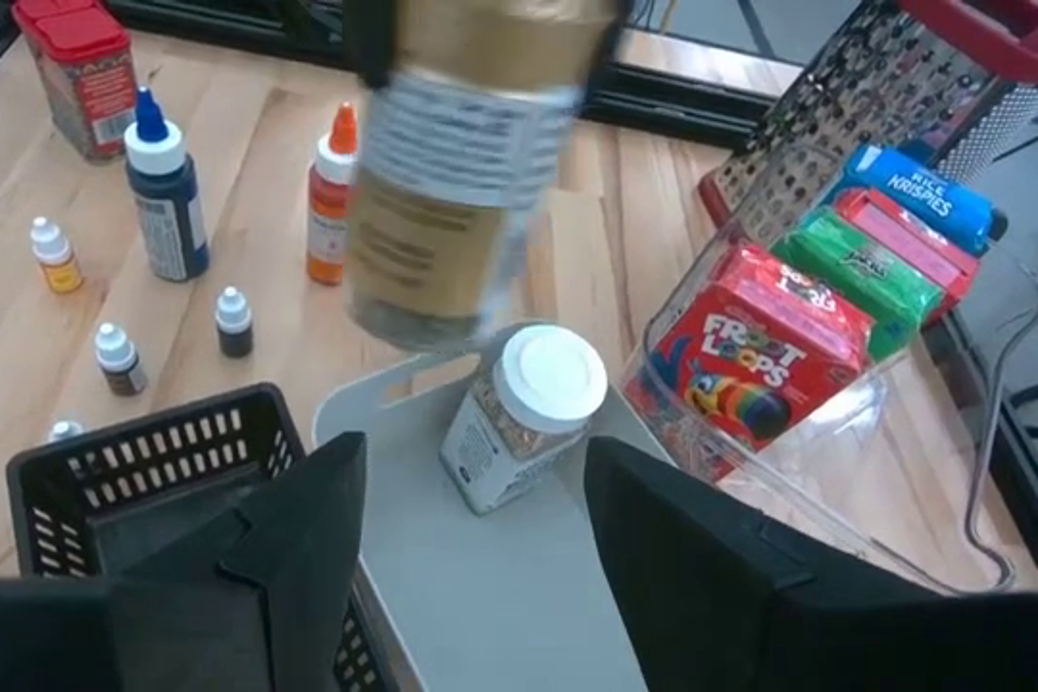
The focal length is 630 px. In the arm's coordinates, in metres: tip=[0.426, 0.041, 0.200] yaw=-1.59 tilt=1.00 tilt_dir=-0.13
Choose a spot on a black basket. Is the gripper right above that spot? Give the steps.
Black basket: pixel (158, 464)
Where the gripper would land: (387, 644)
Offset right in the image ≈ -0.106 m
Offset up in the image ≈ 0.076 m
Image right, in the arm's axes = (cos(yaw), sin(yaw)) = (cos(-1.59), sin(-1.59)) = (-0.019, -1.000)
Image up, in the arm's axes = (-sin(yaw), cos(yaw)) = (1.000, -0.019)
Move = offset right × image right + offset up × image up = -0.106 × (-0.019, -1.000) + 0.076 × (1.000, -0.019) = (0.078, 0.105) m
Goal = tip + move = (0.426, 0.041) + (0.078, 0.105) = (0.504, 0.146) m
Length of the move = √(0.078² + 0.105²) = 0.131 m
Lined up (within 0.02 m)? 0.131 ≥ 0.02, so no
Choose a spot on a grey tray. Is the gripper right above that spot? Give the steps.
Grey tray: pixel (483, 589)
Where the gripper would land: (387, 644)
Offset right in the image ≈ 0.051 m
Offset up in the image ≈ 0.037 m
Image right, in the arm's axes = (cos(yaw), sin(yaw)) = (cos(-1.59), sin(-1.59)) = (-0.019, -1.000)
Image up, in the arm's axes = (-sin(yaw), cos(yaw)) = (1.000, -0.019)
Move = offset right × image right + offset up × image up = 0.051 × (-0.019, -1.000) + 0.037 × (1.000, -0.019) = (0.036, -0.052) m
Goal = tip + move = (0.426, 0.041) + (0.036, -0.052) = (0.462, -0.011) m
Length of the move = √(0.036² + (-0.052)²) = 0.063 m
Lined up (within 0.02 m)? 0.063 ≥ 0.02, so no
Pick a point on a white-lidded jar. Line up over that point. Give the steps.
White-lidded jar: pixel (531, 404)
Where the gripper would land: (387, 644)
Offset right in the image ≈ 0.046 m
Offset up in the image ≈ 0.077 m
Image right, in the arm's axes = (cos(yaw), sin(yaw)) = (cos(-1.59), sin(-1.59)) = (-0.019, -1.000)
Image up, in the arm's axes = (-sin(yaw), cos(yaw)) = (1.000, -0.019)
Move = offset right × image right + offset up × image up = 0.046 × (-0.019, -1.000) + 0.077 × (1.000, -0.019) = (0.076, -0.047) m
Goal = tip + move = (0.426, 0.041) + (0.076, -0.047) = (0.502, -0.006) m
Length of the move = √(0.076² + (-0.047)²) = 0.089 m
Lined up before moving (within 0.02 m)? 0.089 ≥ 0.02, so no
